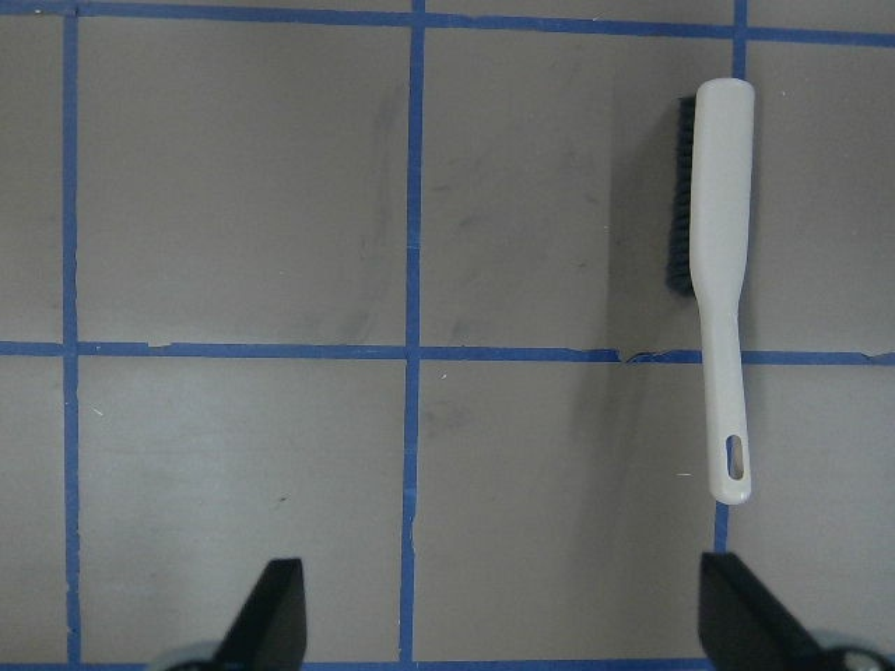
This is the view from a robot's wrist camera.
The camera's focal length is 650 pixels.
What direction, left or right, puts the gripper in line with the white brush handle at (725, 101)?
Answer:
Going by the photo, right.
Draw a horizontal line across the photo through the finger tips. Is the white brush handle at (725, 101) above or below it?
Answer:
In the photo, the white brush handle at (725, 101) is above the finger tips.
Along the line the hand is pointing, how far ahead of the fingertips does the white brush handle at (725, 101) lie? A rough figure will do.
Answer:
Approximately 28 centimetres.
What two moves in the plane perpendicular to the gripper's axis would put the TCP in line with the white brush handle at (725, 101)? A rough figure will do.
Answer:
Go 17 centimetres to the right and 19 centimetres up.
